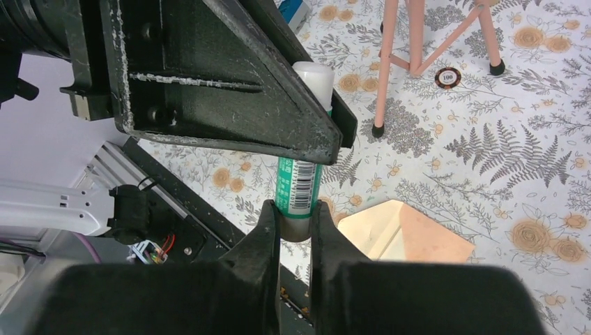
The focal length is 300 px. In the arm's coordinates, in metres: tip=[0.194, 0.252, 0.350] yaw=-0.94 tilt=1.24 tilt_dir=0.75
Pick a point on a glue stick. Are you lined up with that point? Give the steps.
Glue stick: pixel (298, 174)
Going straight down, the gripper lands at: (296, 208)
Gap right in the image ≈ 0.013 m
Gap up in the image ≈ 0.006 m
Image right, in the arm's axes = (cos(yaw), sin(yaw)) = (cos(-0.94), sin(-0.94)) = (0.590, -0.808)
Image up, in the arm's axes = (-sin(yaw), cos(yaw)) = (0.808, 0.590)
Move = gap right × image right + gap up × image up = 0.013 × (0.590, -0.808) + 0.006 × (0.808, 0.590) = (0.013, -0.007) m
Goal = tip + move = (0.194, 0.252) + (0.013, -0.007) = (0.207, 0.245) m
Length of the move = √(0.013² + (-0.007)²) = 0.015 m
Lined up (within 0.02 m)? 0.015 < 0.02, so yes
